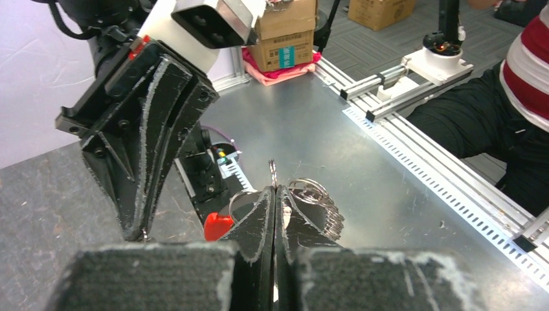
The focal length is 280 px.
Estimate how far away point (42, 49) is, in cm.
61.6
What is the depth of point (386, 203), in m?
0.599
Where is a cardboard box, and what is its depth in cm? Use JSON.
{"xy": [376, 13], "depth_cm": 270.6}
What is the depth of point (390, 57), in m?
2.459
